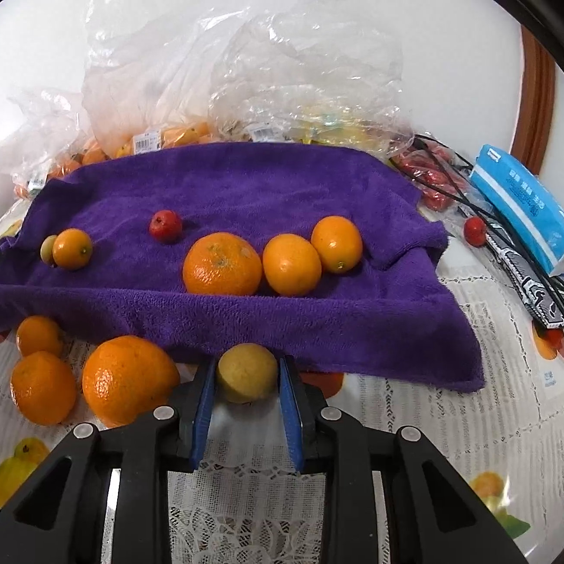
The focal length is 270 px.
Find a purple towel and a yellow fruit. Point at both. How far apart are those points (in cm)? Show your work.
Purple towel: at (242, 182), depth ~ 24.3 cm
Yellow fruit: at (246, 378), depth ~ 10.1 cm
Gap across the image ~ 14.1 cm
Depth gap = 24.3 - 10.1 = 14.2 cm
Distance = sqrt(gap across the image**2 + depth gap**2) = sqrt(14.1**2 + 14.2**2) = 20.0 cm
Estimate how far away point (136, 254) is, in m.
0.188
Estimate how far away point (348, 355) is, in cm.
11.4
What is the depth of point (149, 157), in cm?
25.1
